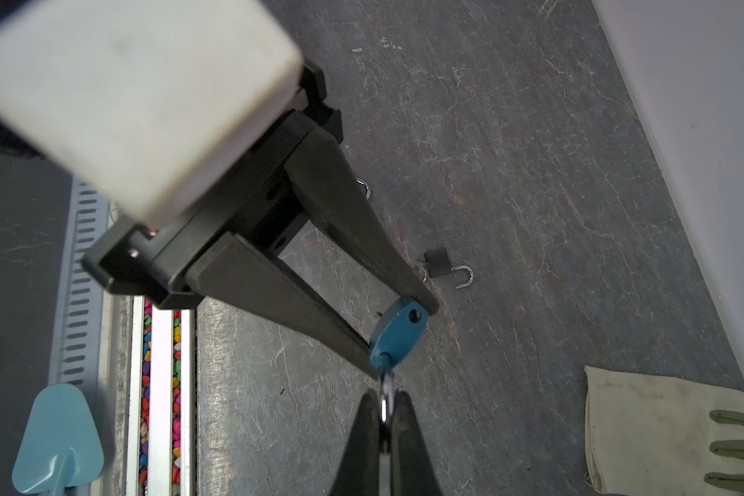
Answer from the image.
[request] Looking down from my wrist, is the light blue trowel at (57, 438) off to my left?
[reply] yep
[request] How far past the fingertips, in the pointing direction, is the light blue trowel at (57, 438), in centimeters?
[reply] approx. 12 cm
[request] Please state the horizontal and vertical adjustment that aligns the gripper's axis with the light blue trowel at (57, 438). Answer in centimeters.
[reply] 30 cm left, 21 cm down
